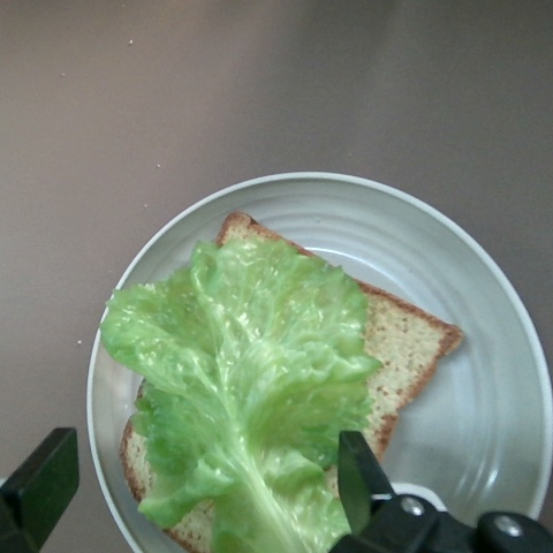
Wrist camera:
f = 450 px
Find the left/right offset of the bread at 408,345 relative to the tips of the gripper. Use cm. Use signs: + is right.
=> +8.0
Tell me the end-effector-frame translation to the lettuce at 250,369. Use cm. Count right and up and forward as positive.
=> [+1.5, +2.3, +1.2]
In which lateral direction, left or right, does the plate at 474,444 sit relative to the gripper?
=> right
The plate at 474,444: how far above or below the gripper axis, as the wrist camera sees it, in cm? Positive means up.
=> -0.8
which way in the cam pic up or down so the jaws face the bread at 408,345
=> up
What is the projected distance from the fingertips to the plate at 474,444 along the approach direction, in cm?
=> 1.1
